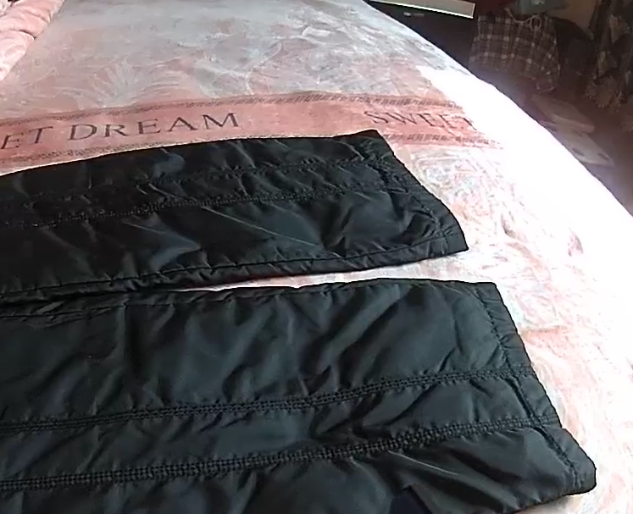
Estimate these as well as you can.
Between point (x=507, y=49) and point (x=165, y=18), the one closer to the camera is point (x=165, y=18).
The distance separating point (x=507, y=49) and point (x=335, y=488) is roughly 217.9 cm.
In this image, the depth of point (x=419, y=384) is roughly 30.9 cm.
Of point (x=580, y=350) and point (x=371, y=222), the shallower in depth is point (x=580, y=350).
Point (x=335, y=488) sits 24.4 cm from the camera.
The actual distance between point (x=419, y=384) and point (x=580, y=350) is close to 15.9 cm.
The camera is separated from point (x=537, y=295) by 41.0 cm.
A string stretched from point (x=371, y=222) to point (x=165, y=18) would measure 74.5 cm.
